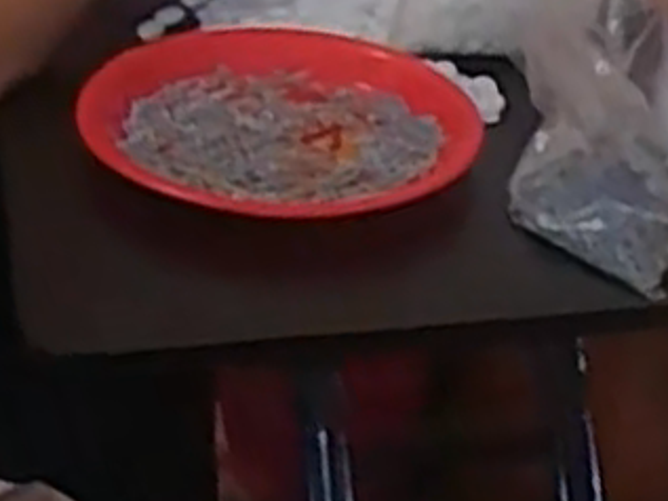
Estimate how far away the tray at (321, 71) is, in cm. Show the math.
Edge pixels: (75, 112), (484, 135)
True size ≈ 25.3 cm
Size in the image = sqrt((484 - 75)^2 + (135 - 112)^2) = 410 px
Focal length ≈ 1470 px
Depth = focal length * true size / size in the image = 1470 * 25.3 / 410 = 90.7 cm
